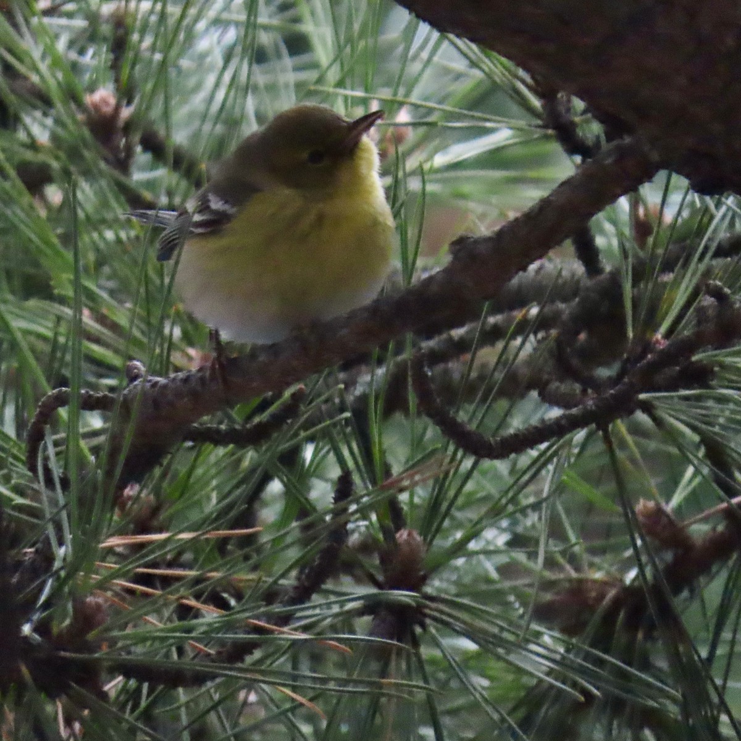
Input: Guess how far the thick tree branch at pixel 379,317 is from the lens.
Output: The distance from the camera to the thick tree branch at pixel 379,317 is 37.2 centimetres.
